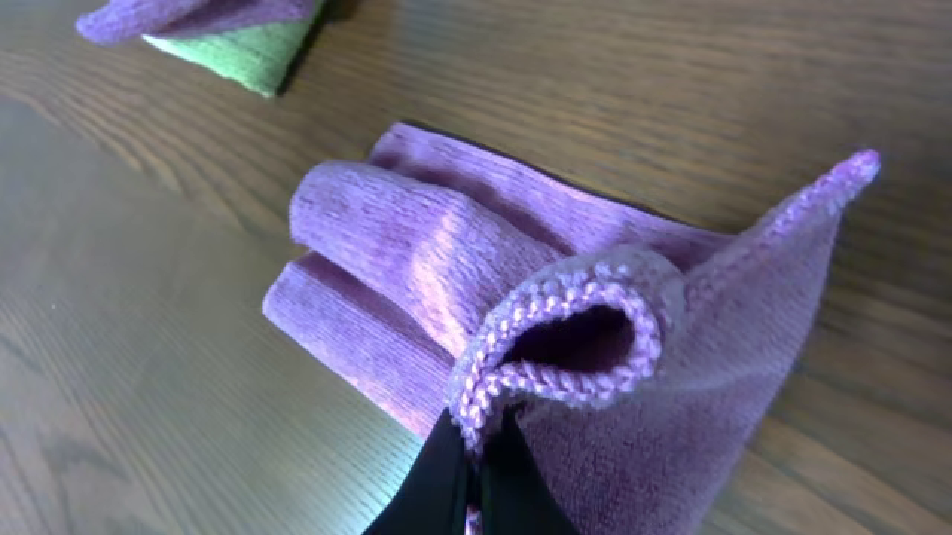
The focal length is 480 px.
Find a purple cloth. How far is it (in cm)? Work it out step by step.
Location: (487, 284)
Opposite edges: (270, 316), (799, 346)
Size in the image = √((799 − 270)² + (346 − 316)²) = 530 px
True size ≈ 22.4 cm
Distance from the camera = focal length × true size ÷ size in the image = 480 × 22.4 ÷ 530 = 20.3 cm
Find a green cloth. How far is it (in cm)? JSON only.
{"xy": [246, 54], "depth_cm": 29.1}
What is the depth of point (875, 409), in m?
0.15
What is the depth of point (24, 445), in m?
0.37
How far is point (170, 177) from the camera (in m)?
0.34
